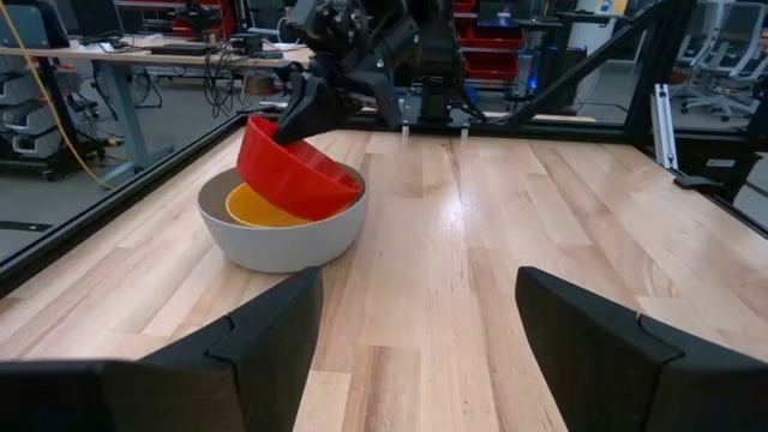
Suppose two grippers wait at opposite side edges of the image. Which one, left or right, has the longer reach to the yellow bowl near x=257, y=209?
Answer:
Right
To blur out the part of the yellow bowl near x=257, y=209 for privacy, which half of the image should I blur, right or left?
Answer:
Left
